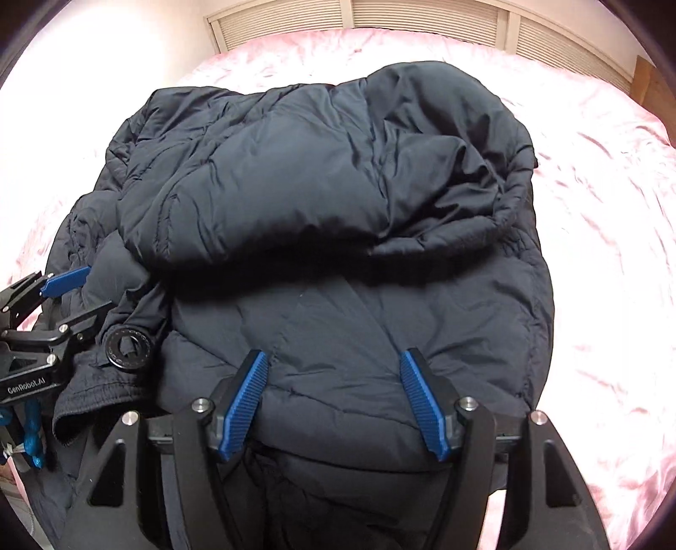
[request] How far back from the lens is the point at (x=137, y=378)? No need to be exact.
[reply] 10 cm
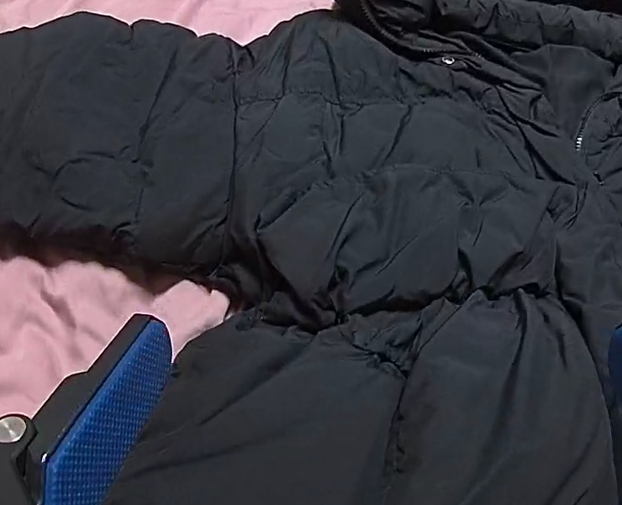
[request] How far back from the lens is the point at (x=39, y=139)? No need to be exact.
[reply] 32 cm
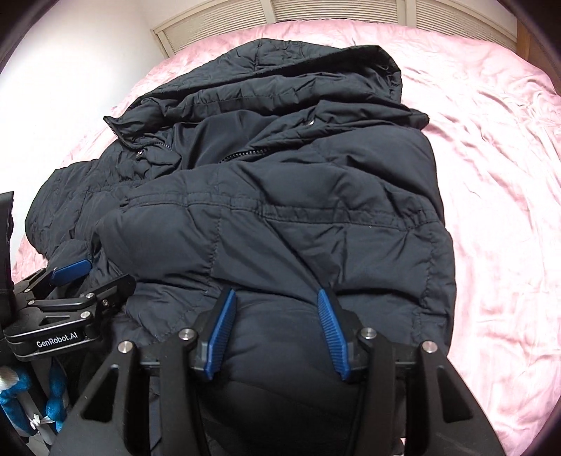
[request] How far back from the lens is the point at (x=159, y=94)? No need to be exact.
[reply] 27 cm
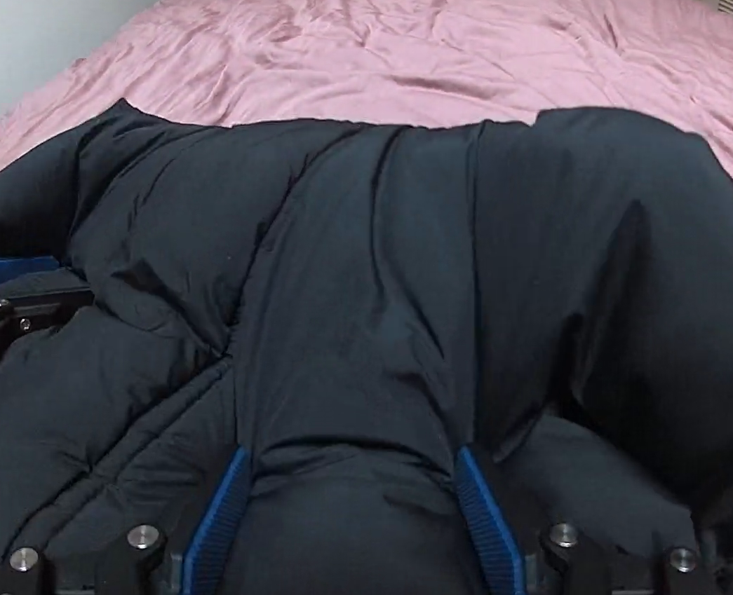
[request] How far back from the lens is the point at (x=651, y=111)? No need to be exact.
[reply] 33 cm
